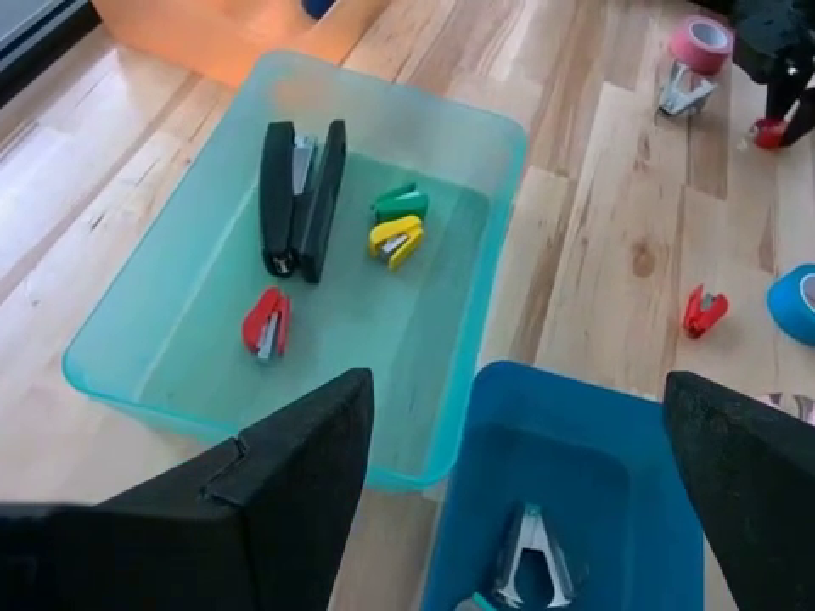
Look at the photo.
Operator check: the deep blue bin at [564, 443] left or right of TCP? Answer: Right.
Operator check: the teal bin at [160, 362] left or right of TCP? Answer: Left.
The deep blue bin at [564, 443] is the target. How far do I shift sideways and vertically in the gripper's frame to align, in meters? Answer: Right 0.047 meters, then down 0.142 meters.
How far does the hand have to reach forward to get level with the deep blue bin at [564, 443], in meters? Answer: Around 0.202 meters.
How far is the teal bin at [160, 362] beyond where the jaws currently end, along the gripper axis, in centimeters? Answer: Around 19.5 centimeters.
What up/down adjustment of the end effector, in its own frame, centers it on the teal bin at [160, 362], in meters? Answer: Down 0.083 meters.
